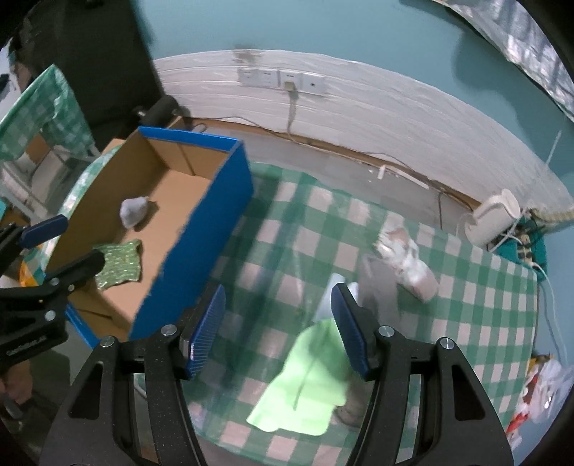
More than 0.06 m between the camera and the surface at (184,335)? Return a boolean.
True
Which is farther away in this picture, the surface at (341,363) or the surface at (354,191)? Answer in a sentence.
The surface at (354,191) is further away.
Say which is nearer to the lens: the surface at (349,122) or the surface at (120,203). Answer in a sentence.
The surface at (120,203) is the nearer one.
If I'm looking through this camera, how far away is the surface at (442,276)? In m, please. Round it. Tell me briefly.
Around 0.27 m.
Depth reading at the surface at (365,219)? In m, please. Round it. Tell me briefly.
Depth: 0.31 m.
